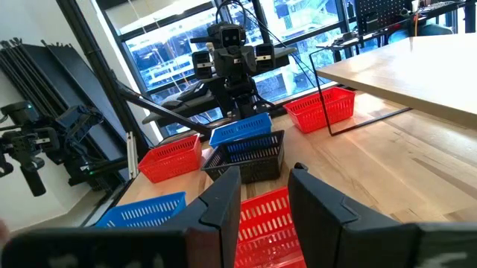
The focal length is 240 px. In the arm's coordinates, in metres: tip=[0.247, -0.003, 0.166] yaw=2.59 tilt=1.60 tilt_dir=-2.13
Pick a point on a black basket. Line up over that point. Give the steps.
Black basket: at (265, 144)
Spot straight below the gripper: below the image
Error right in the image: about -0.006 m
Error up in the image: about 0.391 m
Image right, in the arm's axes = (cos(yaw), sin(yaw)) = (cos(2.59), sin(2.59)) = (-0.852, 0.524)
Image up, in the arm's axes = (-sin(yaw), cos(yaw)) = (-0.524, -0.852)
Move = error right * image right + error up * image up = -0.006 * (-0.852, 0.524) + 0.391 * (-0.524, -0.852) = (-0.200, -0.336) m
Target = tip + move = (0.247, -0.003) + (-0.200, -0.336) = (0.047, -0.339) m
Distance to move = sqrt((-0.200)^2 + (-0.336)^2) = 0.391 m
Lined up already (within 0.02 m)? 0.391 >= 0.02, so no
